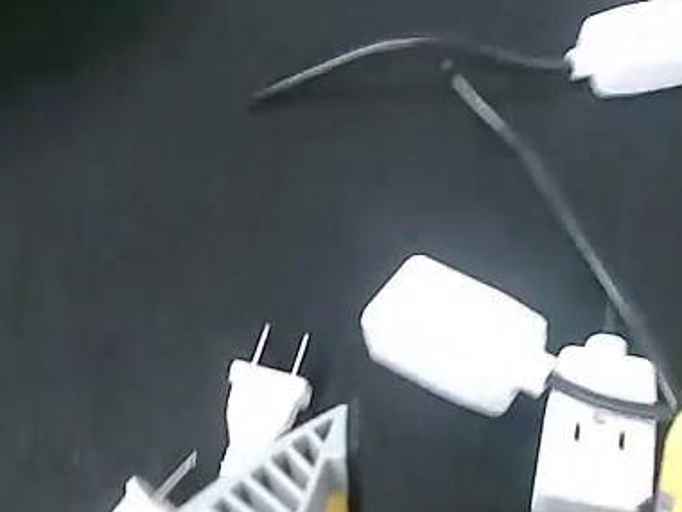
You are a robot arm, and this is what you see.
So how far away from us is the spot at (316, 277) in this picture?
28.4 centimetres.
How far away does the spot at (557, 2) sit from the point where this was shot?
35.6 centimetres from the camera.
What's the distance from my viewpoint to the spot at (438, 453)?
Estimated at 24.5 centimetres.
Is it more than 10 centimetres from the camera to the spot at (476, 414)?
yes
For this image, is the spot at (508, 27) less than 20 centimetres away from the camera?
no
